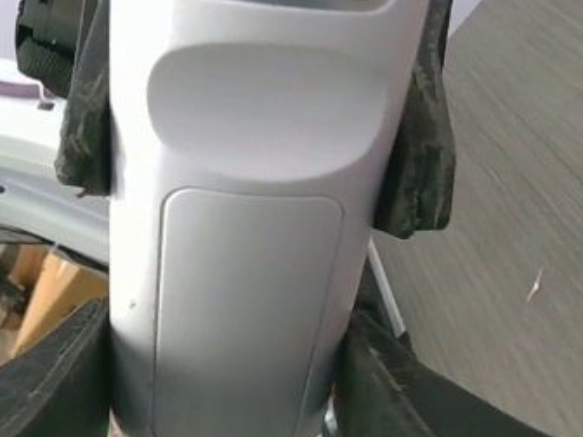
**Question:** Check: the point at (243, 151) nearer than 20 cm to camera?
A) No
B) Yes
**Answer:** B) Yes

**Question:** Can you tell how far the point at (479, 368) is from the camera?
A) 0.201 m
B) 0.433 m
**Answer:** B) 0.433 m

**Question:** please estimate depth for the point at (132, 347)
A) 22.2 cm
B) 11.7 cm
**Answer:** B) 11.7 cm

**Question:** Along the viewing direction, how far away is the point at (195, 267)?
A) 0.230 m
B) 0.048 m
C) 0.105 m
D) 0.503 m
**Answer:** C) 0.105 m

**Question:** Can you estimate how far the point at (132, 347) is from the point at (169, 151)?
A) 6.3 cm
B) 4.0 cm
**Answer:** B) 4.0 cm

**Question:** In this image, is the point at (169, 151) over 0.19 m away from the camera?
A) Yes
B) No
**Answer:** B) No

